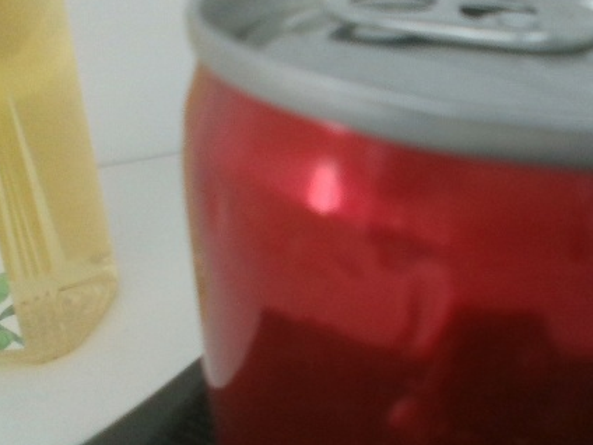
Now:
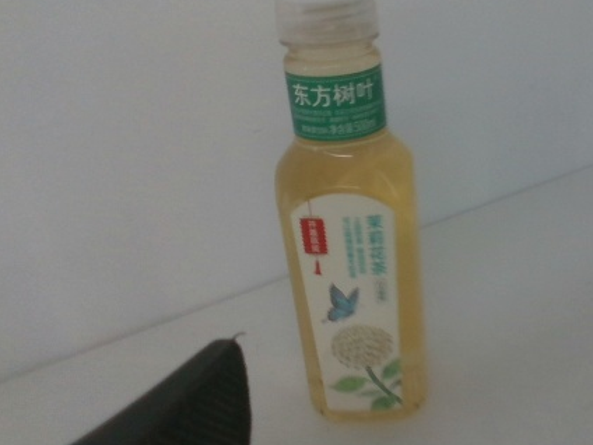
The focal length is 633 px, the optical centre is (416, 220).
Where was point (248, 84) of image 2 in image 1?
out of view
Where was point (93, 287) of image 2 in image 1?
out of view
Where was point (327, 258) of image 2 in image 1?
out of view
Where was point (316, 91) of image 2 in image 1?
out of view
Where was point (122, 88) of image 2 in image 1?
out of view
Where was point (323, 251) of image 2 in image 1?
out of view
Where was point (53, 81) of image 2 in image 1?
out of view
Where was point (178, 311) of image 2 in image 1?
out of view
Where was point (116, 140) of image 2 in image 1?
out of view
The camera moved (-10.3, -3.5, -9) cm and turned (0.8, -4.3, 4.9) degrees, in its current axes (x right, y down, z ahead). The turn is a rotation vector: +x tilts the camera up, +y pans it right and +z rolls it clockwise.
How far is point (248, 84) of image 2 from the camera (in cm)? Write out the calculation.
In image 1: out of view, so can't triangulate
Depth by eye ≈ 39.8 cm
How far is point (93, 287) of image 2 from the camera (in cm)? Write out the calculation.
In image 1: out of view, so can't triangulate
Depth by eye ≈ 39.7 cm
